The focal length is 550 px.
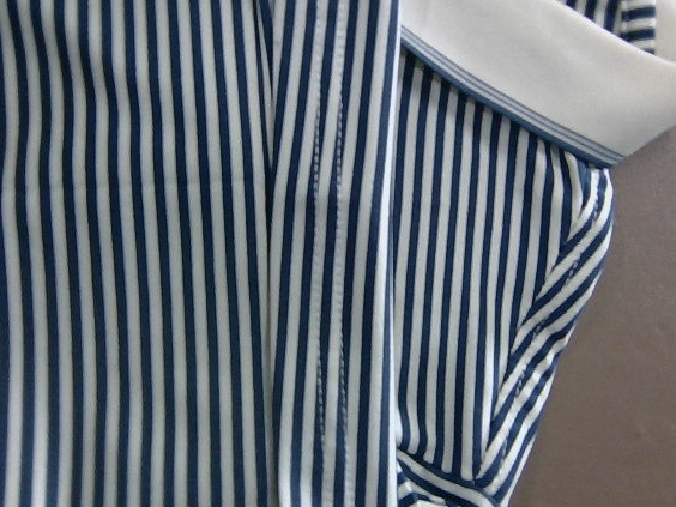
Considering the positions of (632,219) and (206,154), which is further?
(632,219)

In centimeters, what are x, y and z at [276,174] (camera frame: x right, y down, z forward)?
(-1.8, -2.3, 15.9)

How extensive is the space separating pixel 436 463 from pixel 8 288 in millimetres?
136

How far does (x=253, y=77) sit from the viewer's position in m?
0.163

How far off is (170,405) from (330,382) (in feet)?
0.153

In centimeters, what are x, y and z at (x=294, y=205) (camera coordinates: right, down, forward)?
(-1.2, -1.4, 15.8)

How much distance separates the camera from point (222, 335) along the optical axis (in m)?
0.162

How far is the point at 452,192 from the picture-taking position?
17.5cm

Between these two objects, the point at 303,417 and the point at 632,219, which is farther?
the point at 632,219

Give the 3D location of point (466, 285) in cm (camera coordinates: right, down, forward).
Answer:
(4.1, 1.0, 17.5)

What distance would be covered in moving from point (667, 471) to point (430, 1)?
0.575 feet

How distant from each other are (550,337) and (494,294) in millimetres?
24

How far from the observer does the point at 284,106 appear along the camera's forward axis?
15.9 centimetres

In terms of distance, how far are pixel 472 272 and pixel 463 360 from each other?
0.028m

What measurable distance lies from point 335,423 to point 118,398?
0.204ft

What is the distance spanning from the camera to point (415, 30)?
0.557 ft

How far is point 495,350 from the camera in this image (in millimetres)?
176

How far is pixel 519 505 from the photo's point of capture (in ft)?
0.594

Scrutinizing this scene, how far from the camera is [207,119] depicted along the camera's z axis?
161 mm

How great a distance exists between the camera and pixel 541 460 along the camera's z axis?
0.183 m
